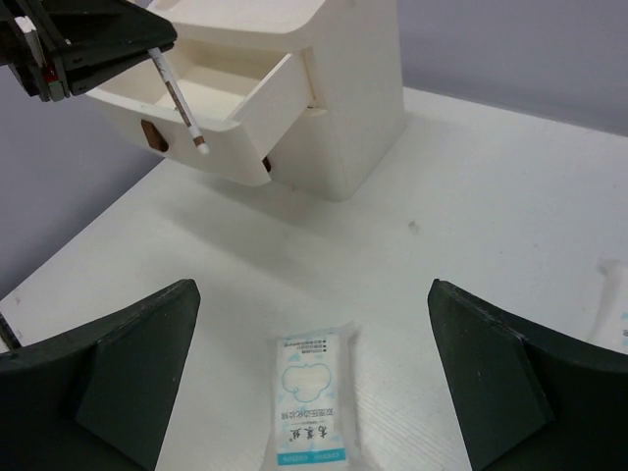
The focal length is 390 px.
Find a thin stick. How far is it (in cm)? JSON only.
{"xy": [158, 58], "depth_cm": 26.2}
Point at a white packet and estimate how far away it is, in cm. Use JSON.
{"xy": [315, 427], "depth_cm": 34.4}
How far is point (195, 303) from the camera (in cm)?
14.8
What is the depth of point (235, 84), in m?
0.493
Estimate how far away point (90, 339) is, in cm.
8.7
